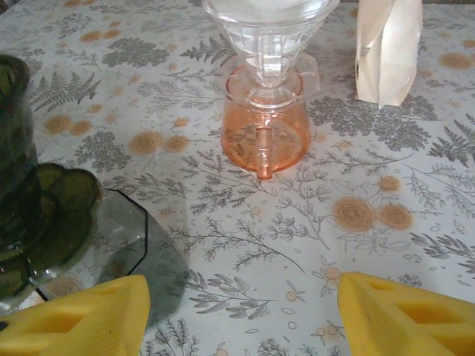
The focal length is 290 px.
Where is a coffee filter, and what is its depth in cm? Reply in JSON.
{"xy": [386, 44], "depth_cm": 32.8}
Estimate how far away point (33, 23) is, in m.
0.601
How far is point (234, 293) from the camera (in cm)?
25.5
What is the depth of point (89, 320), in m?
0.064
